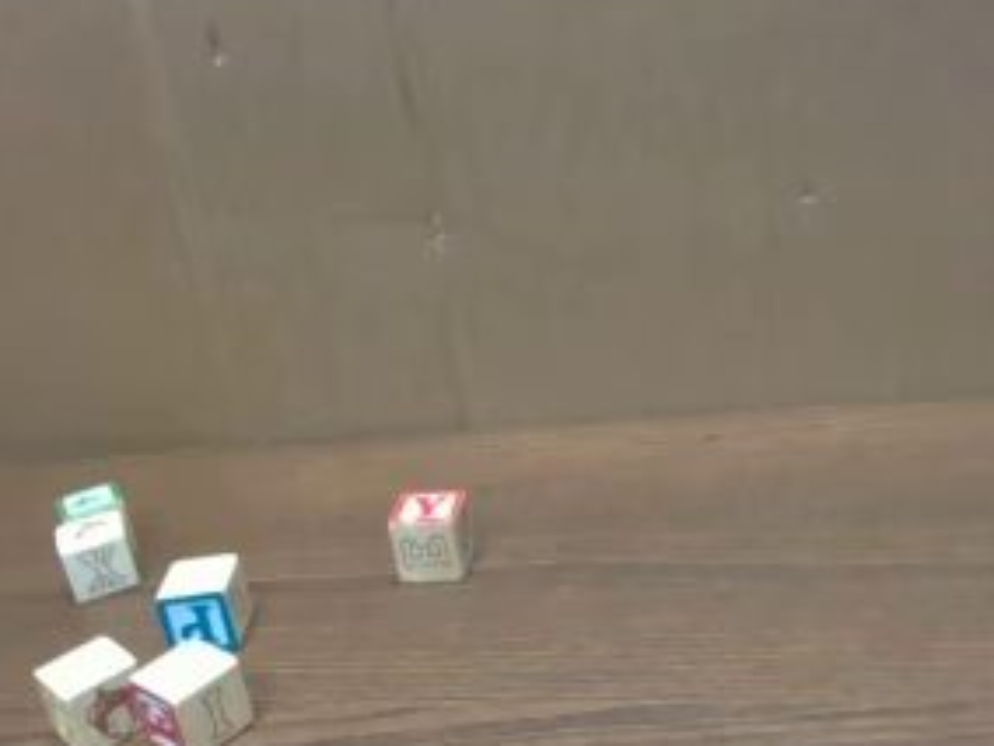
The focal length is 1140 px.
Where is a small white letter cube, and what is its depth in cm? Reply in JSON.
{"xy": [85, 681], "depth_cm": 42.5}
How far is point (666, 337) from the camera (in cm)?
61.7
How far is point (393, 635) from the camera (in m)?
0.475
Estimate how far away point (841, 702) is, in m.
0.394
